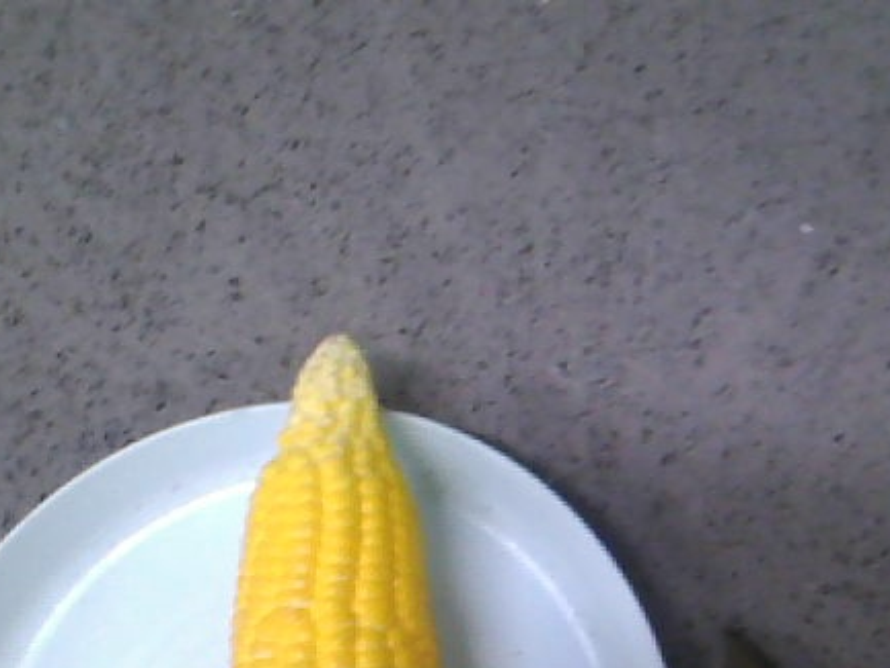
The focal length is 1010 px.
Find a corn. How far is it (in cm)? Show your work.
Position in the image: (336, 580)
Endpoints: (232, 667), (436, 658)
Span in pixels = sqrt((436 - 232)^2 + (667 - 658)^2) = 204 px
Actual span: about 4.2 cm
Depth = focal length * actual span / span in pixels = 1010 * 4.2 / 204 = 20.8 cm
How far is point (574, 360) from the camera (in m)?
0.275
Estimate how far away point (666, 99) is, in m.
0.296
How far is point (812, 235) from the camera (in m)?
0.281
